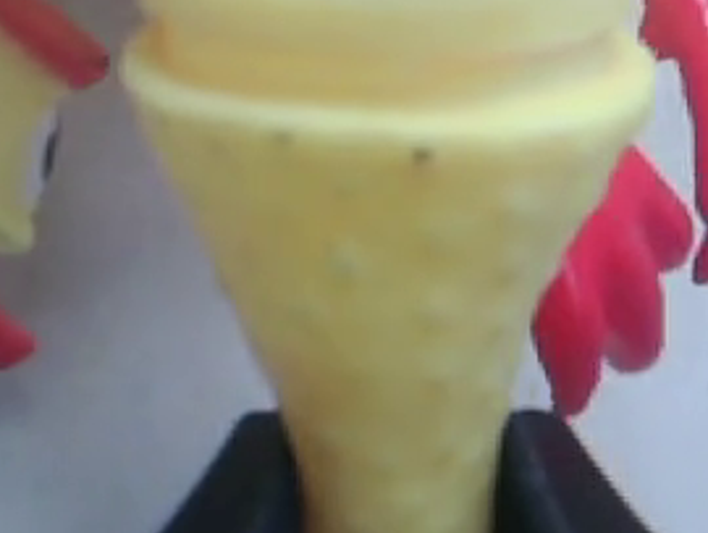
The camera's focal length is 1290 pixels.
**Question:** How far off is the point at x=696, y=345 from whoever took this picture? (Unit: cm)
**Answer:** 27.9 cm.

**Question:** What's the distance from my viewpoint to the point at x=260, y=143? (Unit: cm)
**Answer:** 8.5 cm.

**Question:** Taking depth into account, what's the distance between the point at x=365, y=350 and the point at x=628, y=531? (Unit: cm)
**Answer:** 2.2 cm.

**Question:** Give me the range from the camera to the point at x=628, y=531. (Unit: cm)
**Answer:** 8.8 cm.

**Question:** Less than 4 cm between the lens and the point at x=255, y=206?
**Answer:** No.

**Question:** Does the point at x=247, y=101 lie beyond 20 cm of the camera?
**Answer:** No.

